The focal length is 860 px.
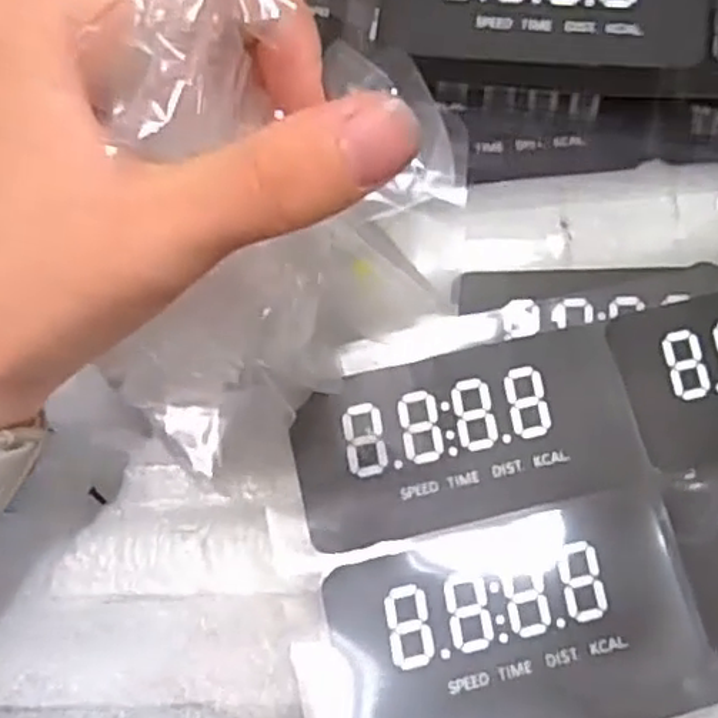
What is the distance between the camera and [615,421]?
28.6 cm

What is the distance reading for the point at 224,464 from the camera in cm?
28.6

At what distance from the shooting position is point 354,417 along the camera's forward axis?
0.293 m

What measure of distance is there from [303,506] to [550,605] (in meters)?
0.086

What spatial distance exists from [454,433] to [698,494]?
0.084 meters

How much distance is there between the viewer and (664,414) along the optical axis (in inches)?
11.29

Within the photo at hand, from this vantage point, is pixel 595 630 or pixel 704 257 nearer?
pixel 595 630

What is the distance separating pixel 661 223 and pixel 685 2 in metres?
0.076

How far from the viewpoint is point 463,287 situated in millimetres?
310

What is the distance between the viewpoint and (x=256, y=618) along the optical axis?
0.269m

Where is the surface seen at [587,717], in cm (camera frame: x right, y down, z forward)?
(7.1, 11.1, 25.4)

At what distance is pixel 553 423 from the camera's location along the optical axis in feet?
0.947

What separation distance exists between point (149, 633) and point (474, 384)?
0.132 m

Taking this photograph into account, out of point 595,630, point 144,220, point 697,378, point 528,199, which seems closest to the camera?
point 144,220

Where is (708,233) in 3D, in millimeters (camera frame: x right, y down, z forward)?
(131, -46, 311)

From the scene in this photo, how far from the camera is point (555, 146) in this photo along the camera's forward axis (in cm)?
32.7

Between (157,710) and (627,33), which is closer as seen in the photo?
(157,710)

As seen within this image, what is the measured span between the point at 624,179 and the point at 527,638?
6.90 inches

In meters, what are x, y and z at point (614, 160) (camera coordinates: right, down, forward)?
(0.098, -0.075, 0.325)

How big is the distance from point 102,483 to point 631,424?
7.03 inches

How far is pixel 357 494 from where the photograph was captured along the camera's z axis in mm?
283

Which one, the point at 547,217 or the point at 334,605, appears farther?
the point at 547,217

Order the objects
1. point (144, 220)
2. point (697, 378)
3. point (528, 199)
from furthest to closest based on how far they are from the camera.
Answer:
point (528, 199), point (697, 378), point (144, 220)
